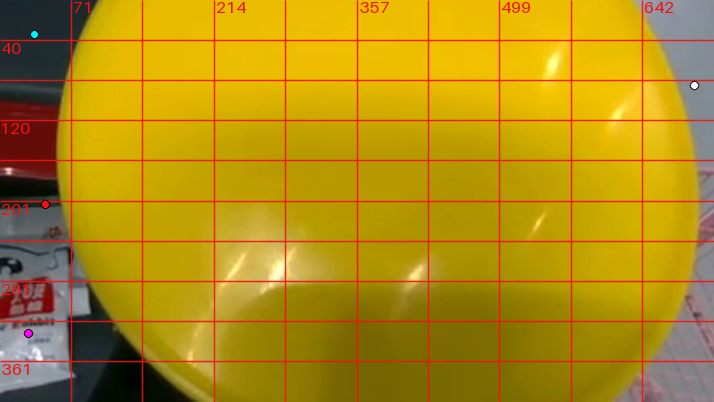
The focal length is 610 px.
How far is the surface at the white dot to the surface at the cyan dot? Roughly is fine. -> 276 cm
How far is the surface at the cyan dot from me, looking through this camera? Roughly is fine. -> 34 cm
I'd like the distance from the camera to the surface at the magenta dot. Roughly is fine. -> 61 cm
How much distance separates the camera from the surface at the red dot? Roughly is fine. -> 70 cm
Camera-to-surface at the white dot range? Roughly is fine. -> 263 cm
